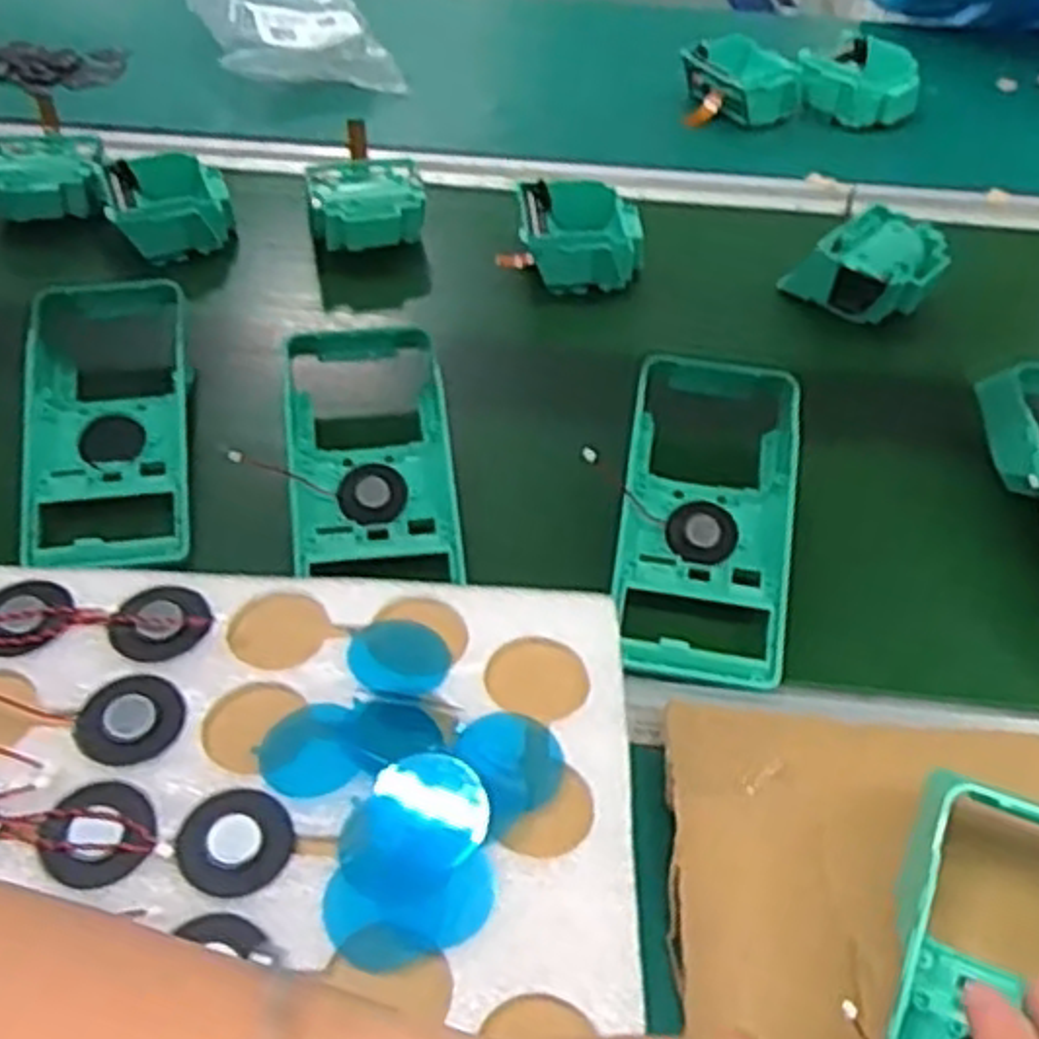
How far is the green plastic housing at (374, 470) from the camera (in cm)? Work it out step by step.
Edge pixels: (362, 327), (379, 573)
True size: about 12.6 cm
Apparent size = sqrt((379 - 362)^2 + (573 - 327)^2) = 247 px
Focal length: about 1090 px
Depth = focal length * true size / apparent size = 1090 * 12.6 / 247 = 55.6 cm
